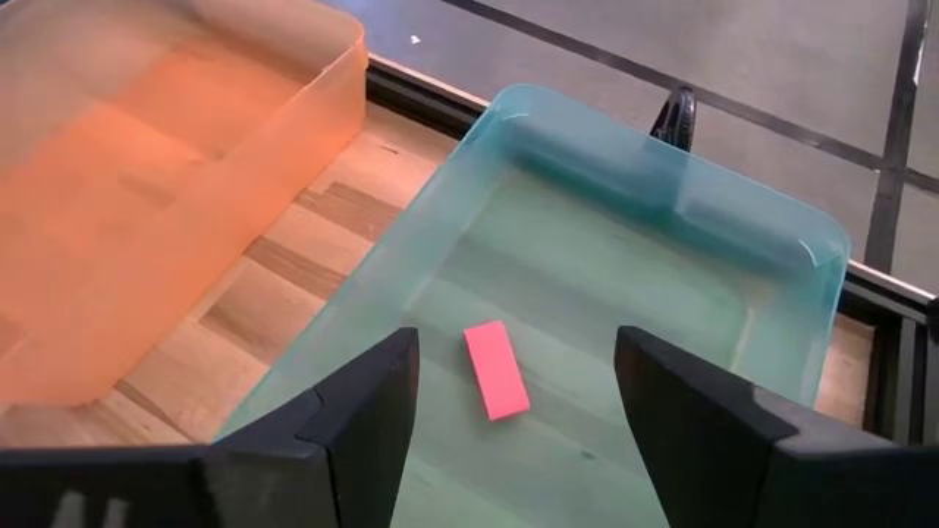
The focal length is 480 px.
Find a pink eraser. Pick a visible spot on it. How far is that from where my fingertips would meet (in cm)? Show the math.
Where the fingertips would meet: pixel (524, 346), depth ≈ 10.9 cm
Pink eraser: pixel (487, 336), depth ≈ 24.9 cm
Forward = object depth − fingertip depth = 24.9 − 10.9 = 14.0 cm
Right of the fingertips ≈ -0.5 cm
Down from the fingertips ≈ 1.9 cm
Straight-line distance = √(forward² + right² + down²) = √(14.0² + (-0.5)² + 1.9²) = 14.1 cm
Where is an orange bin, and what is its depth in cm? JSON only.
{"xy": [184, 104], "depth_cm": 32.8}
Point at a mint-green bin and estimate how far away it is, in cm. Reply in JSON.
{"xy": [575, 232], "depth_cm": 29.2}
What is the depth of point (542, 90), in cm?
26.0
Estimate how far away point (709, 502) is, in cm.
7.2
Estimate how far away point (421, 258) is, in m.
0.267
